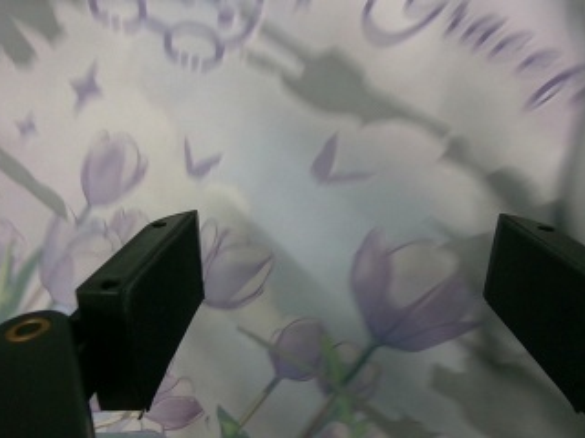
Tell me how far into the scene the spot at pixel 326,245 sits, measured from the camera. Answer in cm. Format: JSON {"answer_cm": 19.5}
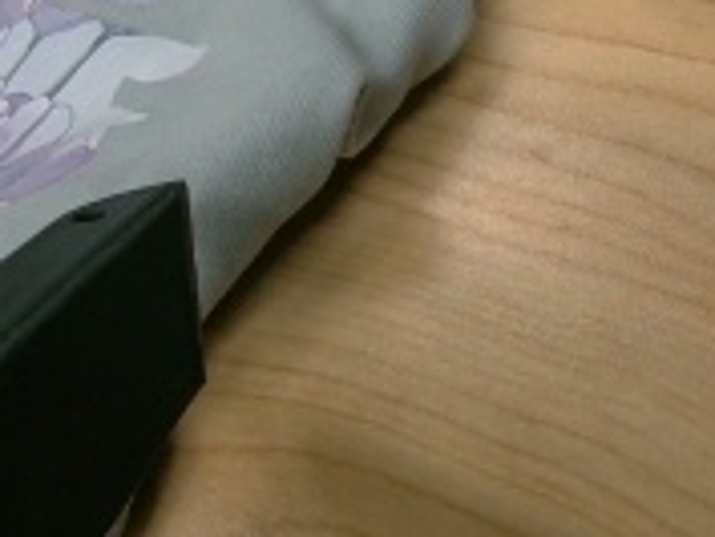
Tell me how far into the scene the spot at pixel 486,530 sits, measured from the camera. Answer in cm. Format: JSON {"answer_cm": 10.3}
